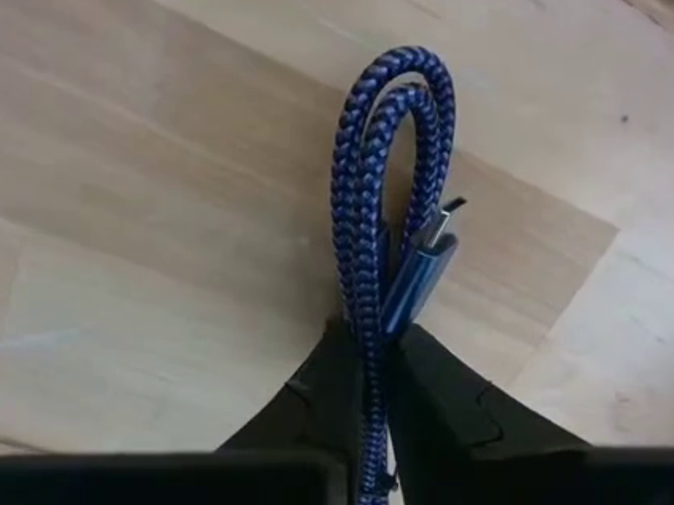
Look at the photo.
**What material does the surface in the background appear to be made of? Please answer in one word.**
Wood

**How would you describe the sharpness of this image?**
The image is somewhat soft and slightly blurred.

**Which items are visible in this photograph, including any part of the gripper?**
A braided blue cable with a metal connector, and black gripper fingers

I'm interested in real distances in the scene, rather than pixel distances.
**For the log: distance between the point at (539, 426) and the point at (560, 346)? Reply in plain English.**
The estimated distance from the point at (560, 346) to the point at (539, 426) is 0.058 m.

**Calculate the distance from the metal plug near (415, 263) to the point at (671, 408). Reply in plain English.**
Straight-line distance, the metal plug near (415, 263) to the point at (671, 408): 0.087 m.

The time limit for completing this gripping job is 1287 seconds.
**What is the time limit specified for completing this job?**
1287 seconds

